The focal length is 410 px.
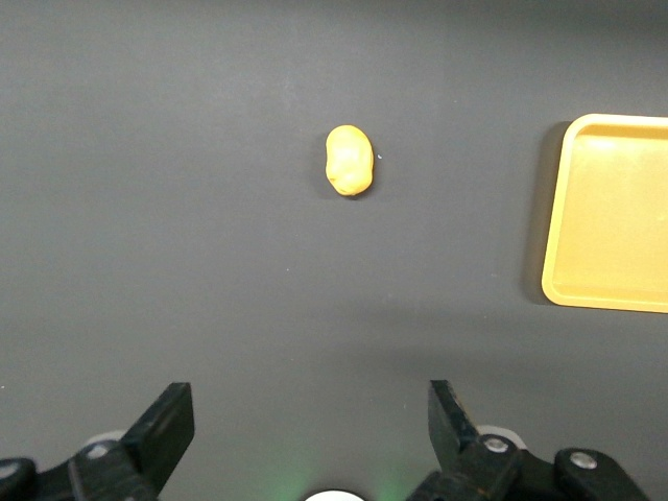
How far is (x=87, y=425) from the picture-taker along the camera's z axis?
0.683m

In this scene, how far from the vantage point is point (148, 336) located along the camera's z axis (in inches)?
25.53

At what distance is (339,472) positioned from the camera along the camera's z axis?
2.203ft

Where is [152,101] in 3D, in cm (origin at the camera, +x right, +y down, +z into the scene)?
(-26.8, -22.3, 58.4)

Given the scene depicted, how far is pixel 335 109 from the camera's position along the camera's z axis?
1.881ft

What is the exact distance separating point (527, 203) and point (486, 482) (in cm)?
56.0

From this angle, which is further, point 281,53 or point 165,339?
point 165,339

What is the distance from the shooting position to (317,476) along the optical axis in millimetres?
675

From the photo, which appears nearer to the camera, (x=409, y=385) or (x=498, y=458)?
(x=498, y=458)

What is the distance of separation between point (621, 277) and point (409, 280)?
0.306 meters

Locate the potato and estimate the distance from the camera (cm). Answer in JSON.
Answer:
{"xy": [349, 161], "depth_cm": 53.5}

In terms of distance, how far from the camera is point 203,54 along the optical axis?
1.868 feet

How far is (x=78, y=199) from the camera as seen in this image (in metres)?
0.616

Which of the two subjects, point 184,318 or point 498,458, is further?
point 184,318

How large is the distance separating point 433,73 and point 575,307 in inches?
15.76

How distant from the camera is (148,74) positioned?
22.76 inches

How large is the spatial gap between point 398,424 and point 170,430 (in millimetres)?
584

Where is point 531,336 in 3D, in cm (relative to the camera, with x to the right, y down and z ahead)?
(29.6, 12.4, 61.3)
